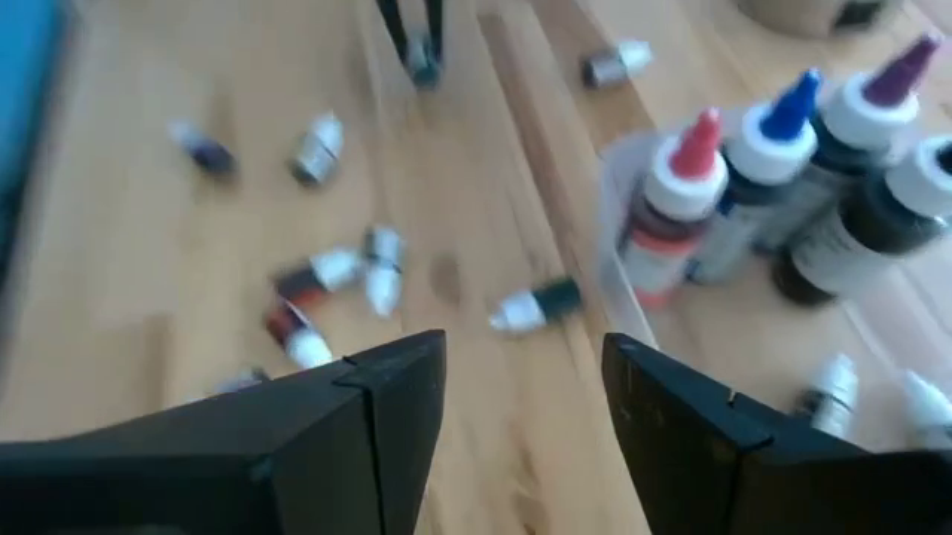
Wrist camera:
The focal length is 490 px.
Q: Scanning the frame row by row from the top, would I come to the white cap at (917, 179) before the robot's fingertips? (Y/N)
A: Y
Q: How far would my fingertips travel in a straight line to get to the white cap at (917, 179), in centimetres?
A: 16.9 centimetres
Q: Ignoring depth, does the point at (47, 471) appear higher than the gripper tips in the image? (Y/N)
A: N
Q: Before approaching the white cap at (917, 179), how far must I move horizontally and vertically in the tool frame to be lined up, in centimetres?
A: right: 14.7 centimetres; up: 2.5 centimetres
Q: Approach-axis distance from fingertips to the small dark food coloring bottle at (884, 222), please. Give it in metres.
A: 0.086 metres
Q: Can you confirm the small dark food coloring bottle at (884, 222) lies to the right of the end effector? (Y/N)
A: Y
